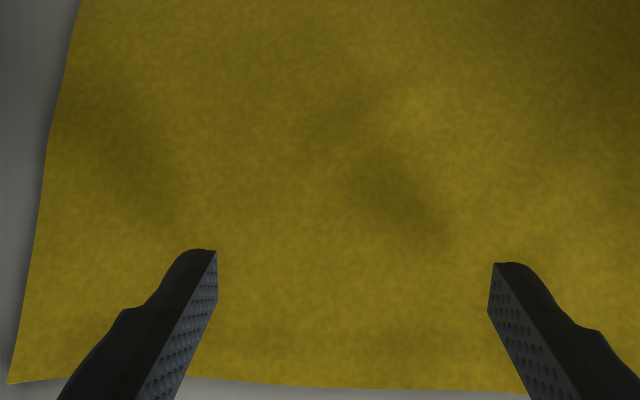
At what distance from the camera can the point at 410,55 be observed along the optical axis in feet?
0.699

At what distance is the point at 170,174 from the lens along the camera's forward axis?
20.4 centimetres

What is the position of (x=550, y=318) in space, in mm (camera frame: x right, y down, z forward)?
(54, 28, 130)

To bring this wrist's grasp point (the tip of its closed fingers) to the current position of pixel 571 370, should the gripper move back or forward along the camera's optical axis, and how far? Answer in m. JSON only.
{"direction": "back", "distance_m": 0.055}

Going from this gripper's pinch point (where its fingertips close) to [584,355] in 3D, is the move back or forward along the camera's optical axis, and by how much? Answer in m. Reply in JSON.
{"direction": "back", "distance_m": 0.051}

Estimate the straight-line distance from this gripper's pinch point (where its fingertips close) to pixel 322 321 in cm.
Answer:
3.1

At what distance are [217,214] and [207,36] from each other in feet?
0.233

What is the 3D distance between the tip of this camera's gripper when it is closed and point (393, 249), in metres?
0.034

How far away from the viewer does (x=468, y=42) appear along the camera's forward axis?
214 millimetres

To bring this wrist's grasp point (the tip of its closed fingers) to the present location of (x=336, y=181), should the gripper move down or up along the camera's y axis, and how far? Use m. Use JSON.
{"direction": "up", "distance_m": 0.031}

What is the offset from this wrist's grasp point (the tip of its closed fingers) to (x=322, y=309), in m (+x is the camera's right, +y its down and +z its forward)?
(-0.009, 0.013, 0.025)

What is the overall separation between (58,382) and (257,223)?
3.43 inches

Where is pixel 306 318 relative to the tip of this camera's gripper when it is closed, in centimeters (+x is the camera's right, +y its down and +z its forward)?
(-1.5, 1.6, 2.4)

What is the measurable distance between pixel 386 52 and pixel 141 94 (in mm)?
95

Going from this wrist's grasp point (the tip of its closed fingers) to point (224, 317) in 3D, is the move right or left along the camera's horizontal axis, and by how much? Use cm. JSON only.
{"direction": "left", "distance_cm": 4.3}

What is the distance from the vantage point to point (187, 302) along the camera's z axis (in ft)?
0.438

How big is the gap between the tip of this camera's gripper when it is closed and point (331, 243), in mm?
32

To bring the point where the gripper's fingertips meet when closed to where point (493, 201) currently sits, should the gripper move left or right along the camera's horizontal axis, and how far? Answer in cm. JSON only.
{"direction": "right", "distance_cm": 5.2}

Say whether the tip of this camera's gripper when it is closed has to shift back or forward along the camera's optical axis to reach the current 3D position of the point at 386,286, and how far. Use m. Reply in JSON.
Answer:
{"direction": "forward", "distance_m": 0.027}

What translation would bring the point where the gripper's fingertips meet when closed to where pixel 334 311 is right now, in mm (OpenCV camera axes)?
(-5, 14, 25)
